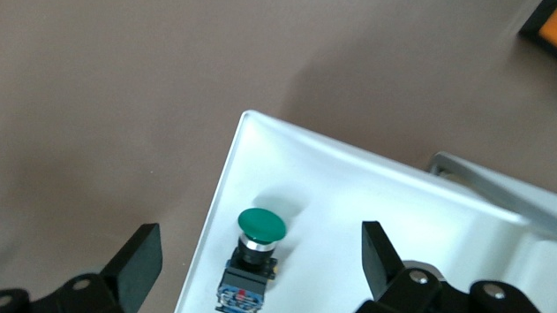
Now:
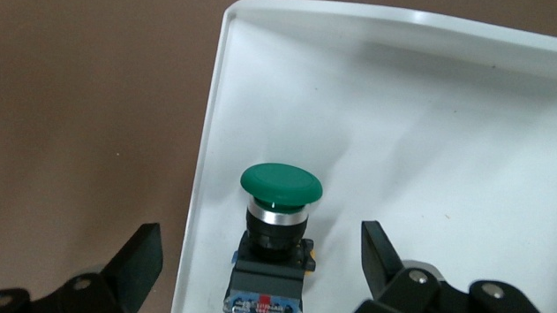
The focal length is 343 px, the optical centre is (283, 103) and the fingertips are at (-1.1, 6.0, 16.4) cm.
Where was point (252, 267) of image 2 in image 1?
[237, 272]
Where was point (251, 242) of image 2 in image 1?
[238, 256]
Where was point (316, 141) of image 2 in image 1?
[288, 198]
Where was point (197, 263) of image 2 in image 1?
[203, 262]
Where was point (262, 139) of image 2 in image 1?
[255, 192]
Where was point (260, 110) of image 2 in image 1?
[257, 174]
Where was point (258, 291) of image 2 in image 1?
[238, 286]
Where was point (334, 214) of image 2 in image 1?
[294, 245]
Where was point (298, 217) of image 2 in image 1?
[269, 247]
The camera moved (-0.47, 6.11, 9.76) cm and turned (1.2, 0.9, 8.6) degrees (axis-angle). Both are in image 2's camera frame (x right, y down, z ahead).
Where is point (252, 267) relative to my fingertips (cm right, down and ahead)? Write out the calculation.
Match in image 1: (237, 272)
Lens distortion: small
Without the rotation = (237, 272) rotated by (-1.2, -0.9, -8.6) degrees = (258, 287)
Shift in y = 287 - 267 = 20 px
Pixels from centre = 287 - 103 = 184 px
Depth = (focal length * move down - pixels from centre * move ahead) / shift = (343 * 6.11 - 184 * 9.76) / 20 = (2095.73 - 1795.84) / 20 = 299.89 / 20 = 15.0 cm
Right of the camera = (x - centre x) * depth / focal length = (252 - 283) * 15.0 / 343 = -1.4 cm
Down from the camera = (y - centre y) * depth / focal length = (267 - 103) * 15.0 / 343 = 7.2 cm
From the fingertips = (right, down, depth) - fingertips = (-1.4, 7.2, 15.0) - (-1.1, 6.0, 16.4) = (-0.3, 1.2, -1.4) cm
Between the fingers? maybe
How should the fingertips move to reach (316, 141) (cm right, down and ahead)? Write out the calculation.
Match in image 1: (288, 198)
Lens distortion: small
Without the rotation = (288, 198) rotated by (-1.2, -0.9, -8.6) degrees = (297, 204)
Shift in y = 204 - 141 = 63 px
Pixels from centre = 204 - 103 = 101 px
Depth = (focal length * move down - pixels from centre * move ahead) / shift = (343 * 6.11 - 101 * 9.76) / 63 = (2095.73 - 985.76) / 63 = 1109.97 / 63 = 17.6 cm
Right of the camera = (x - centre x) * depth / focal length = (316 - 283) * 17.6 / 343 = 1.7 cm
Down from the camera = (y - centre y) * depth / focal length = (141 - 103) * 17.6 / 343 = 1.9 cm
From the fingertips = (right, down, depth) - fingertips = (1.7, 1.9, 17.6) - (-1.1, 6.0, 16.4) = (2.8, -4.1, 1.2) cm
Between the fingers? no
